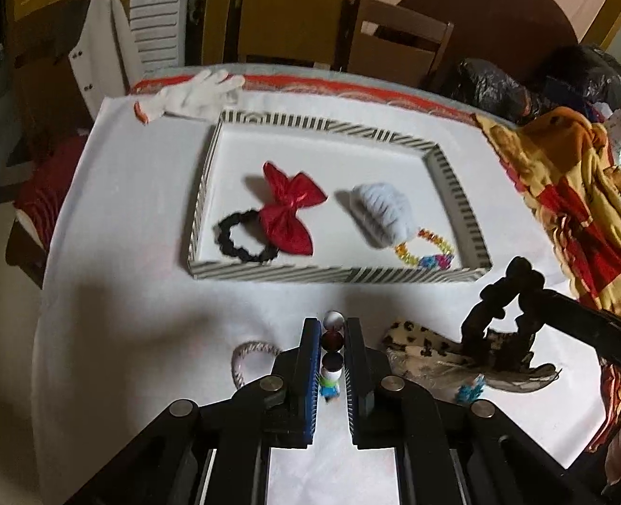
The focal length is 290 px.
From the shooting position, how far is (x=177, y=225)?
0.29 meters

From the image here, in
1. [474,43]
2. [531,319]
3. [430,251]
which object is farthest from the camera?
[474,43]

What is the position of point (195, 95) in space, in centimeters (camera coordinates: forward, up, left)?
(40.1, 25.3, 19.2)

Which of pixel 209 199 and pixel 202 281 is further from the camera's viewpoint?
pixel 209 199

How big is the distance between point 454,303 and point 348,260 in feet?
0.45

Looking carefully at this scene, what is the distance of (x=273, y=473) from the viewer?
189 millimetres

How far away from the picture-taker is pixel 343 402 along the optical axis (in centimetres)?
23.2

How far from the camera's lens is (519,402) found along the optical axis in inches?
10.01

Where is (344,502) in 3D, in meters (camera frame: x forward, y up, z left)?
(0.182, -0.215, -0.024)

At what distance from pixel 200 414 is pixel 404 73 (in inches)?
44.59

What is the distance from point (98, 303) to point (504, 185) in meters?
0.67

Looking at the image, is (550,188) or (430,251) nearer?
(430,251)

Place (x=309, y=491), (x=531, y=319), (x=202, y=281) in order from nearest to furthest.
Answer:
(x=531, y=319) < (x=309, y=491) < (x=202, y=281)

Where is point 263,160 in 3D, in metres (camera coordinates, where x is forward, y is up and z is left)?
(0.358, 0.117, 0.062)

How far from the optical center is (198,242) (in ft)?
0.90

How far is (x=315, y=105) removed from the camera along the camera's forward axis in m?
0.46

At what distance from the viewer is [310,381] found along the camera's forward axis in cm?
8.4

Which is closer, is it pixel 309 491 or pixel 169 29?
pixel 309 491

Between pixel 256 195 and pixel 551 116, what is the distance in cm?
75.0

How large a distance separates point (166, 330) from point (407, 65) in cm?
107.4

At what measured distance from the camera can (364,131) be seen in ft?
1.28

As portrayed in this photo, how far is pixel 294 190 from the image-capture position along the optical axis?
31.6 cm

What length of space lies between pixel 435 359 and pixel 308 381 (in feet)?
0.37
